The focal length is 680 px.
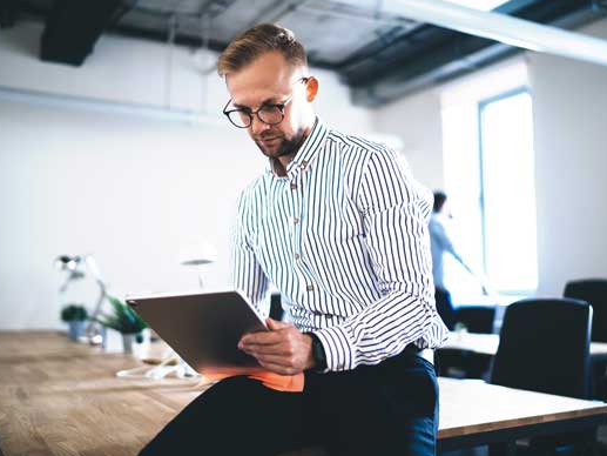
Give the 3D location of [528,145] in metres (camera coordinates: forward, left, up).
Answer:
(6.01, -2.00, 0.74)

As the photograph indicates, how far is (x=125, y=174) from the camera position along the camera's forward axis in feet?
21.1

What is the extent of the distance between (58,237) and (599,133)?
15.1 ft

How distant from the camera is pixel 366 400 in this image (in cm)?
121

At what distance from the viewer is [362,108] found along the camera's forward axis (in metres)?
7.70

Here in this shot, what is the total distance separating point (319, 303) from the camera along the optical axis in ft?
4.60

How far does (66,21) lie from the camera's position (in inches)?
201

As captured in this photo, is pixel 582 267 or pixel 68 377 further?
pixel 582 267

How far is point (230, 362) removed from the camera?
1.37m

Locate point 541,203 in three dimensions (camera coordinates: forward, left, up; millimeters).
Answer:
(5534, -1948, 197)

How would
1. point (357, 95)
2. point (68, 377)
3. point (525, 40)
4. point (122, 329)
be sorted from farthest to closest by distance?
point (357, 95), point (525, 40), point (122, 329), point (68, 377)

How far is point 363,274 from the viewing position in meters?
1.38

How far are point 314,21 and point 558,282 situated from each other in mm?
3069

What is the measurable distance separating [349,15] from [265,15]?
731 mm

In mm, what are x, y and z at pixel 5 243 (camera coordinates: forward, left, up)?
(5906, 2592, -138)

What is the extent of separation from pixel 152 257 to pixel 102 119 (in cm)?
138

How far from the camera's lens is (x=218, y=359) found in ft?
4.50

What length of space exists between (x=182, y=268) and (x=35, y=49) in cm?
239

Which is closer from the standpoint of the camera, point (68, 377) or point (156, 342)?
point (68, 377)

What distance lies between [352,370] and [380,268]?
199 mm

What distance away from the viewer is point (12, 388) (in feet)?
7.29

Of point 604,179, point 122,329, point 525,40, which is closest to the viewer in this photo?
point 122,329

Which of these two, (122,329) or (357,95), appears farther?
(357,95)
